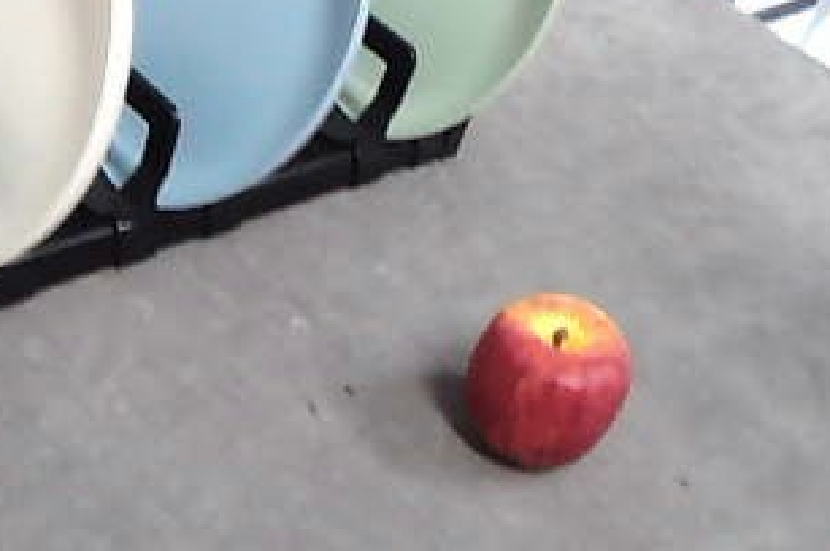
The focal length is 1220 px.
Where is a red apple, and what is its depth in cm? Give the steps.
Position in the image: (547, 371)
Endpoints: (508, 456), (585, 302)
Apparent size = sqrt((585 - 508)**2 + (456 - 302)**2) = 172 px
Actual size ~ 7.8 cm
Distance = focal length * actual size / apparent size = 1220 * 7.8 / 172 = 55.3 cm
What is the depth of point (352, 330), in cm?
60.3
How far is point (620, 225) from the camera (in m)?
0.730
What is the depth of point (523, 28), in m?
0.651
